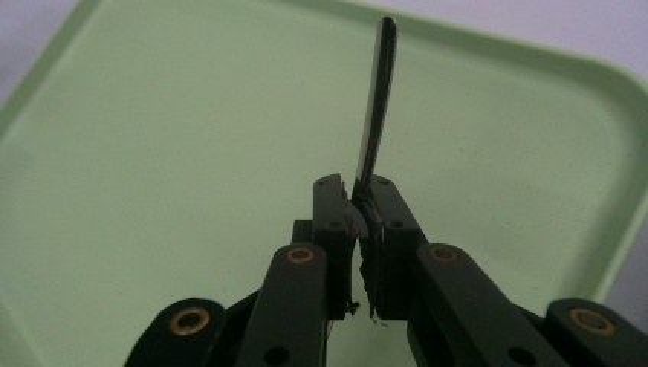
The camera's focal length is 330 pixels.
Euclidean the tray near <155, 153>–the surface at <170, 315> ... 17.6 centimetres
which farther the tray near <155, 153> or the surface at <71, 132> ... the surface at <71, 132>
the surface at <465, 80> depth value ... 15.4 centimetres
distance camera to the surface at <170, 315> ... 5.7 centimetres
depth reading for the surface at <289, 242> ... 16.2 centimetres
